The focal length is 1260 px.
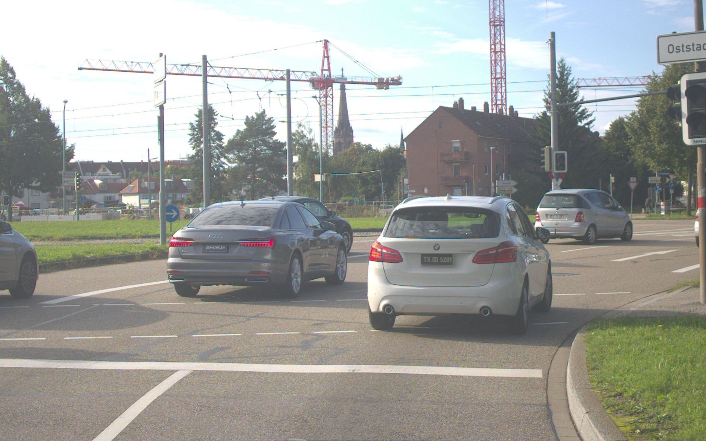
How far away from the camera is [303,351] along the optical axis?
41.7 feet

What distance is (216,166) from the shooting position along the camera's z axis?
64.3m

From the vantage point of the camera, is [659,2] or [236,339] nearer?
[236,339]

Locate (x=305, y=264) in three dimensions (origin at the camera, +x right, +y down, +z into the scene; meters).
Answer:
(-0.67, 0.72, 18.77)

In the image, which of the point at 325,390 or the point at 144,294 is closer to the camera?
the point at 325,390

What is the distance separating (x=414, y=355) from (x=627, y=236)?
82.7 ft

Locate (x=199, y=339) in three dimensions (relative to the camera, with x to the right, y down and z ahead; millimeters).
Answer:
(-1633, 1327, 13618)

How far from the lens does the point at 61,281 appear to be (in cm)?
2270

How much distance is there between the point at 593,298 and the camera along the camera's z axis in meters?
18.8

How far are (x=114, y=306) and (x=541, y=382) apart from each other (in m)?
8.26

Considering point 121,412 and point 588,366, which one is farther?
point 588,366

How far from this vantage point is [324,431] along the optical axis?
8.39m

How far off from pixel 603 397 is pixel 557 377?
1.97 metres

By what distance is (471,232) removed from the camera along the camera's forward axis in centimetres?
1353

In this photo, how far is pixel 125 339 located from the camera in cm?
1362

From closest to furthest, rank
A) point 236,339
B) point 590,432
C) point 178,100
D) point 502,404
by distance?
point 590,432
point 502,404
point 236,339
point 178,100

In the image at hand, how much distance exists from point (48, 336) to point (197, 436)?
20.3ft

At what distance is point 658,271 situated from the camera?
24.4m

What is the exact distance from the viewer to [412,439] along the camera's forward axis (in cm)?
816

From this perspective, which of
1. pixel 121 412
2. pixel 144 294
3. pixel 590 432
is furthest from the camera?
pixel 144 294

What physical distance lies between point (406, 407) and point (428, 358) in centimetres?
302

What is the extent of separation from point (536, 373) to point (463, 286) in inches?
94.3

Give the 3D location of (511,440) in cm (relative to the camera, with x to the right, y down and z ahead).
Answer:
(104, 144, 813)
